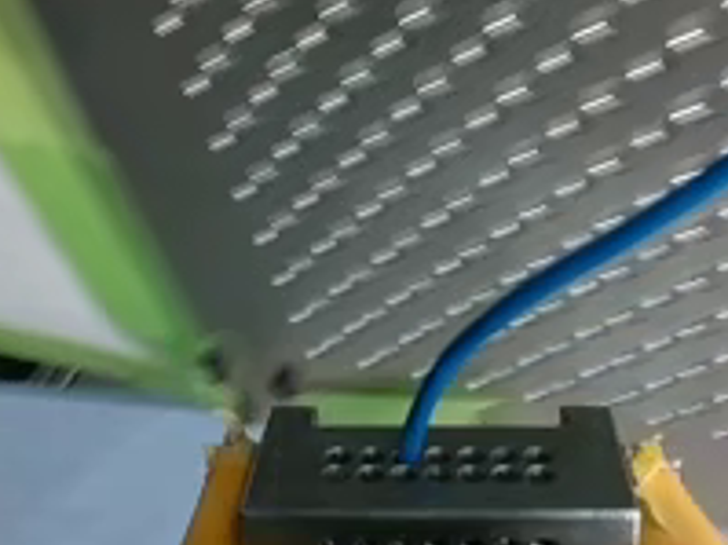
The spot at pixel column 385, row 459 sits 12 cm from the camera.
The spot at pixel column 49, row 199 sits 38 cm from the camera.
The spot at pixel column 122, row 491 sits 52 cm from the camera.
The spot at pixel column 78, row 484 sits 52 cm from the camera.
